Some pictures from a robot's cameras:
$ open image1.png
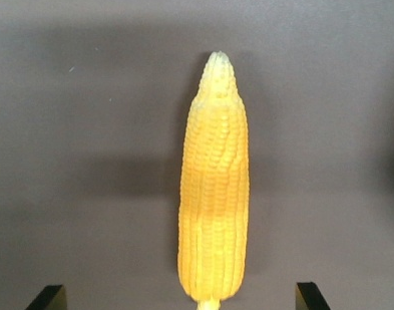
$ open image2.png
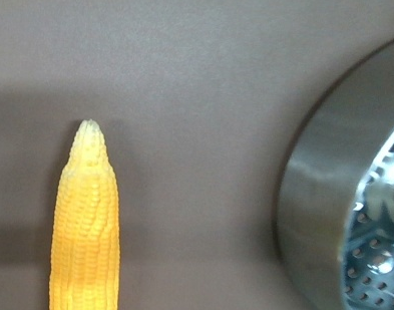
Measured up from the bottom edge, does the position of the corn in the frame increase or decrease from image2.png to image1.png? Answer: increase
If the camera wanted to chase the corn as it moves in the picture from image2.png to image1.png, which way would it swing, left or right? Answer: right
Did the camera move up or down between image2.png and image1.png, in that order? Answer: down
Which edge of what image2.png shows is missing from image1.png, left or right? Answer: right
